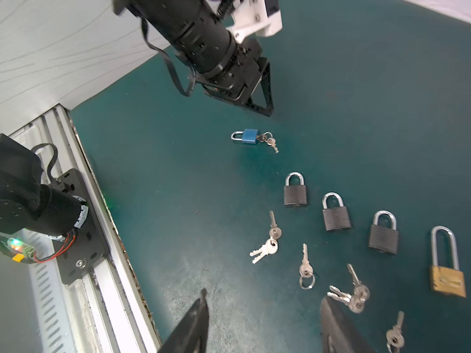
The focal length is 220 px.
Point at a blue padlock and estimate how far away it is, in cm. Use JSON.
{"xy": [250, 134], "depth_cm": 37.2}
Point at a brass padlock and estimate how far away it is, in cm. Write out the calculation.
Position in the image: (447, 278)
Endpoints: (441, 226), (449, 294)
Span in pixels = √((449 − 441)² + (294 − 226)²) = 68 px
Real span ≈ 7.6 cm
Depth = focal length × real span / span in pixels = 220 × 7.6 / 68 = 24.6 cm
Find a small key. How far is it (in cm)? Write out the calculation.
Position in the image: (269, 248)
Endpoints: (252, 260), (277, 242)
Span in pixels = √((277 − 252)² + (260 − 242)²) = 31 px
Real span ≈ 4.0 cm
Depth = focal length × real span / span in pixels = 220 × 4.0 / 31 = 28.4 cm
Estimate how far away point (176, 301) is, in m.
0.286
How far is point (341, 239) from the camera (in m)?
0.286
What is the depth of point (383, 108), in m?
0.363
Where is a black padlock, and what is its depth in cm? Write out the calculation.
Position in the image: (382, 236)
Endpoints: (382, 252), (387, 211)
Span in pixels = √((387 − 382)² + (252 − 211)²) = 41 px
Real span ≈ 5.5 cm
Depth = focal length × real span / span in pixels = 220 × 5.5 / 41 = 29.5 cm
